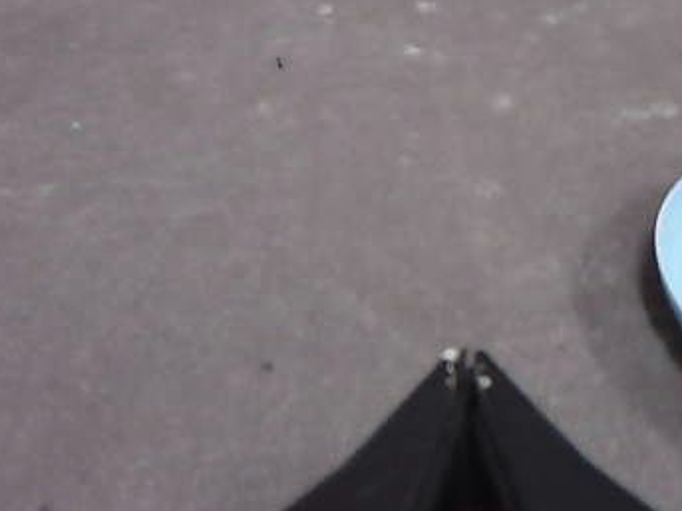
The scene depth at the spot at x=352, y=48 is 0.526 m.
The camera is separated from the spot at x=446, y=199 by 0.392 m.
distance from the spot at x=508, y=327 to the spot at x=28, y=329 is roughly 0.166 m
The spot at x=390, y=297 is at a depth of 0.338 m.
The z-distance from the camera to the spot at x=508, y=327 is 0.322 m.
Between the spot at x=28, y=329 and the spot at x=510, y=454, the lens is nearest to the spot at x=510, y=454.
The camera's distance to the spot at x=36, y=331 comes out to 0.332 m.
